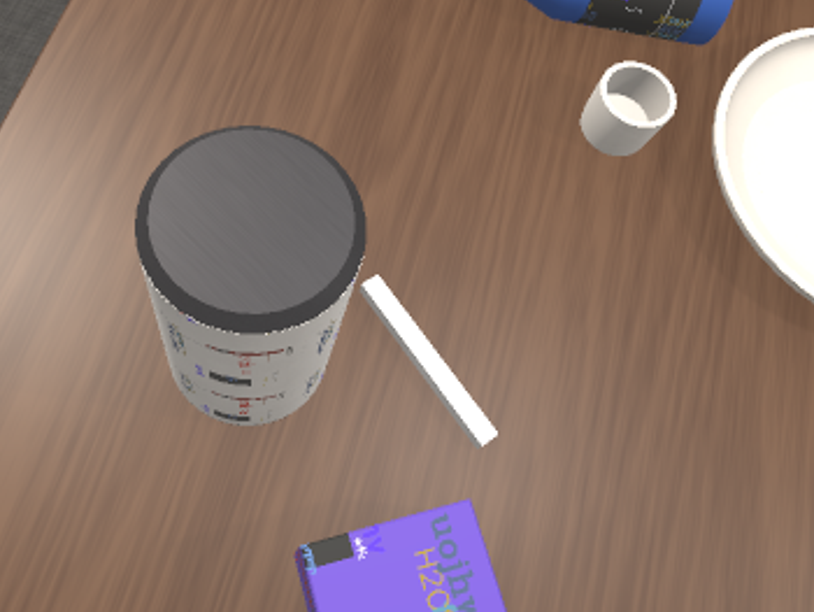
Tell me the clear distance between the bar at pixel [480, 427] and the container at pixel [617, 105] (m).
0.134 m

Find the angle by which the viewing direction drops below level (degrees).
66 deg

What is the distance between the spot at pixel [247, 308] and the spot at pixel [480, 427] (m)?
0.149 m

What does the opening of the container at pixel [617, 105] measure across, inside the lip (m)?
0.031 m

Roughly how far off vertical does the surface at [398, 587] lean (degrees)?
90 deg

